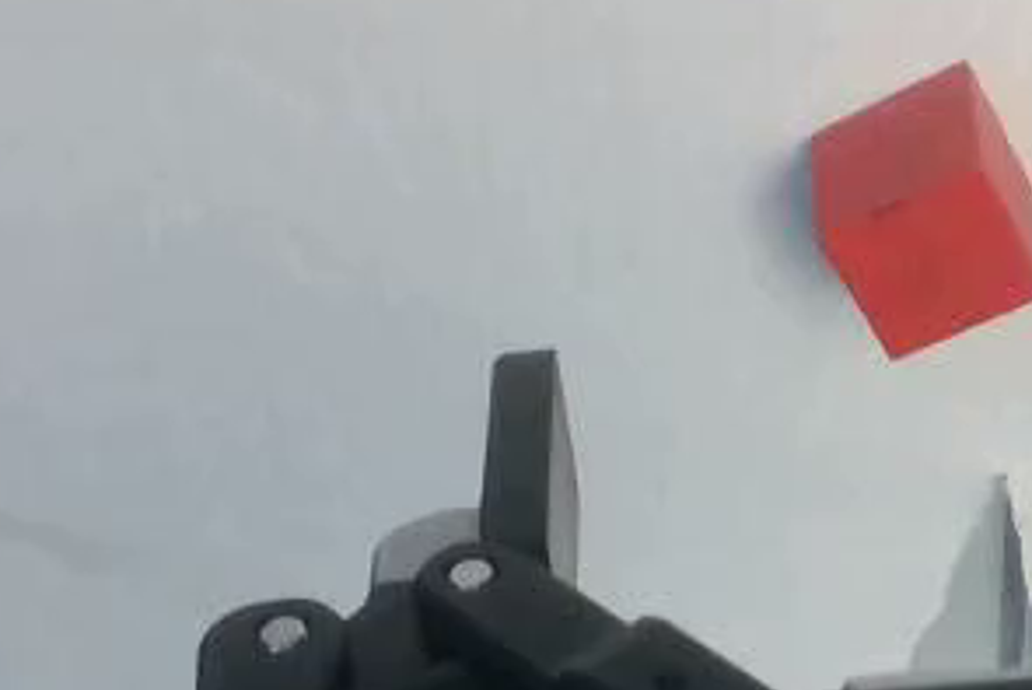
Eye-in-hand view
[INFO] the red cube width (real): 5.9 centimetres
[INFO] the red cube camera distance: 56.2 centimetres
